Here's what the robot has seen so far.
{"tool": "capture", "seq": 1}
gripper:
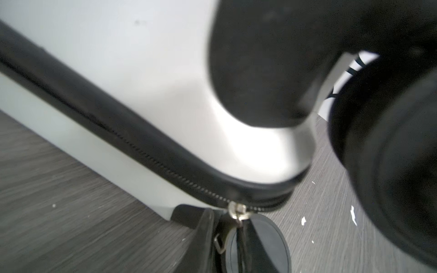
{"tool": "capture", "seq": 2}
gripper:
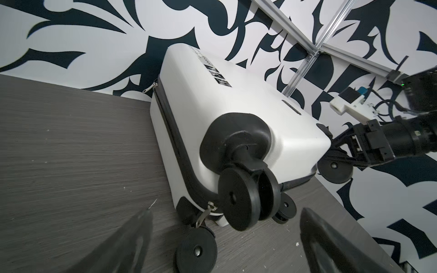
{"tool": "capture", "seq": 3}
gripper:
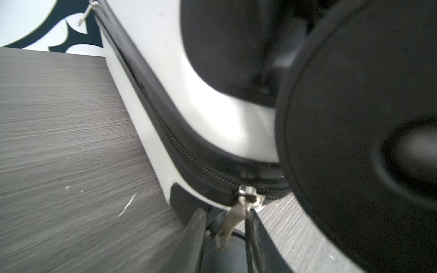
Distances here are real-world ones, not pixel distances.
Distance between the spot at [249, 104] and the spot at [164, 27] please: 6.1cm
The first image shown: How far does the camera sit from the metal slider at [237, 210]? 7.2cm
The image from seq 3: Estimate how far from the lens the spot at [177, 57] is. 7.7cm
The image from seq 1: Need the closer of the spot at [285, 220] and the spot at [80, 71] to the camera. the spot at [80, 71]
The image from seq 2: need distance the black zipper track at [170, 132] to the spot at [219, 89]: 12.2cm
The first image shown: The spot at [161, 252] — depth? 13.3cm
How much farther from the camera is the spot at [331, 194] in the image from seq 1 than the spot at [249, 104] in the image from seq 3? 20.1cm
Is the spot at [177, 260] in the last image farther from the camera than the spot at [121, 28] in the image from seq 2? no
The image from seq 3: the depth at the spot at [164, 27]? 8.1cm
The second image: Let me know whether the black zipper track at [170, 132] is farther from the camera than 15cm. yes
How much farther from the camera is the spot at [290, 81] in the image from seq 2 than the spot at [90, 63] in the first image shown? 78.7cm
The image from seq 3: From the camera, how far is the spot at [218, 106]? 7.1cm
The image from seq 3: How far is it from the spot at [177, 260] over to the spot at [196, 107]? 6.1cm
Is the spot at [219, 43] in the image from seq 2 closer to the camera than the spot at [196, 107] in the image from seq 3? no
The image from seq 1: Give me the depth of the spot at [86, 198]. 13.9cm
